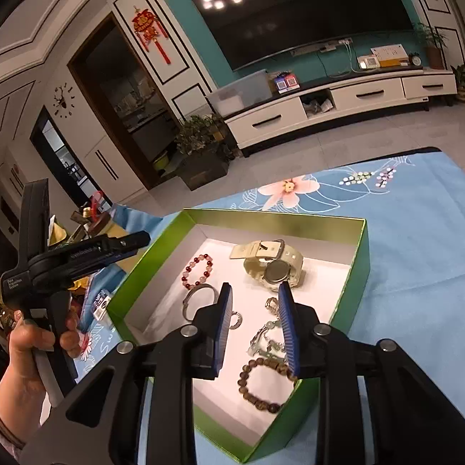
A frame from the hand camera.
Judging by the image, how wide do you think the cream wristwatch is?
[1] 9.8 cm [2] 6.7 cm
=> 2
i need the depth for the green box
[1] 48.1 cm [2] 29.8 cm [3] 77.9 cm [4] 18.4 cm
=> 4
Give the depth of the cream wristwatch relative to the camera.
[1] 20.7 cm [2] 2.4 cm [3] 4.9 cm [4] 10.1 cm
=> 1
